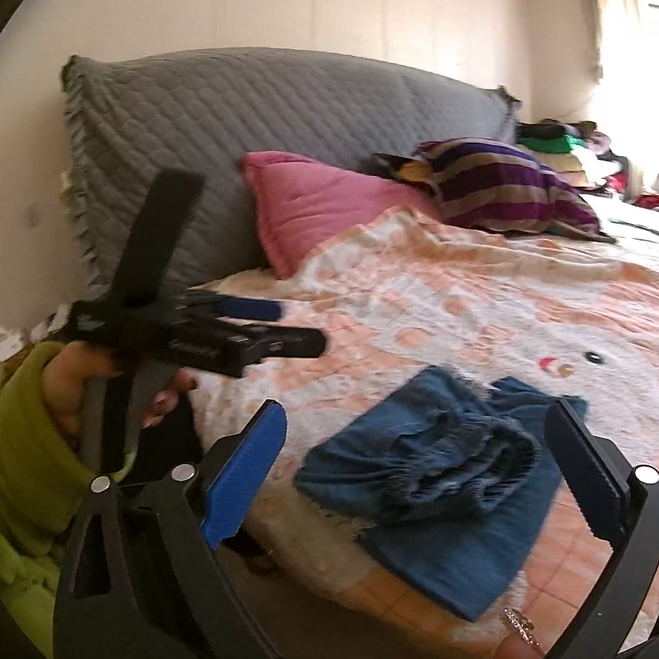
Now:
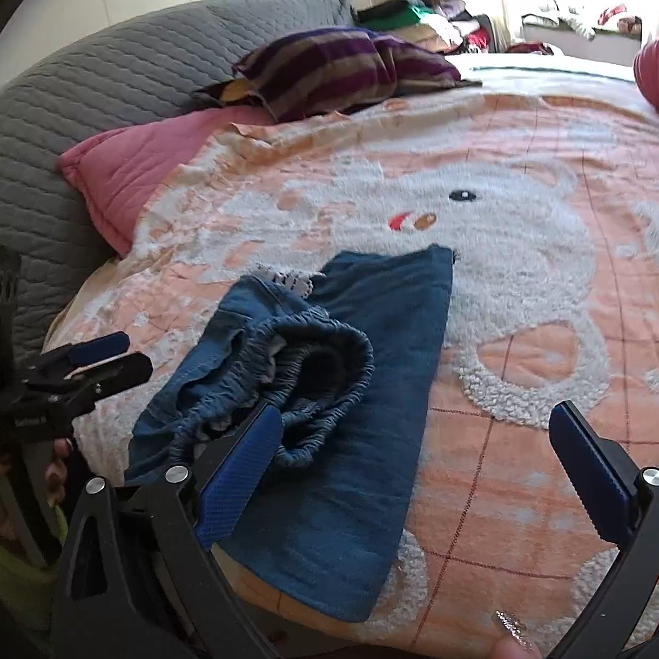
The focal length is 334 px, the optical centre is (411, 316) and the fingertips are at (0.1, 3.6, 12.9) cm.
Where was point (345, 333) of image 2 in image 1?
[528, 442]
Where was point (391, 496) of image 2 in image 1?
[525, 544]
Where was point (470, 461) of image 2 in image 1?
[570, 536]
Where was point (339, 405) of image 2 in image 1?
[513, 483]
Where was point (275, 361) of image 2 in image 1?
[484, 445]
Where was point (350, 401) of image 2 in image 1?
[521, 482]
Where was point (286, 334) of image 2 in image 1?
[497, 430]
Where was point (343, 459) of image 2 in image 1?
[499, 516]
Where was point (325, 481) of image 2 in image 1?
[485, 527]
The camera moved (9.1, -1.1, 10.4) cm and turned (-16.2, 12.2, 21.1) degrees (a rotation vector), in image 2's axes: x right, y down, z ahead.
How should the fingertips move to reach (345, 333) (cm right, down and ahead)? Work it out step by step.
Same point in image 1: (528, 442)
Lens distortion: too large to triangulate
Estimated depth ≈ 16.7 cm
Right of the camera = (x - centre x) * depth / focal length = (345 - 411) * 16.7 / 334 = -3.3 cm
Down from the camera = (y - centre y) * depth / focal length = (333 - 316) * 16.7 / 334 = 0.8 cm
From the fingertips = (right, down, depth) - fingertips = (-3.3, 0.8, 16.7) - (0.1, 3.6, 12.9) = (-3.4, -2.8, 3.8) cm
Between the fingers? no
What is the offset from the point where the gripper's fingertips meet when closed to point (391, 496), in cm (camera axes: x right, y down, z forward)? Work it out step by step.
Same point in image 1: (525, 544)
Lens distortion: too large to triangulate
Estimated depth ≈ 14.5 cm
Right of the camera ≈ -1.0 cm
Down from the camera ≈ 8.7 cm
From the fingertips = (right, down, depth) - fingertips = (-1.0, 8.7, 14.5) - (0.1, 3.6, 12.9) = (-1.1, 5.1, 1.6) cm
Between the fingers? no
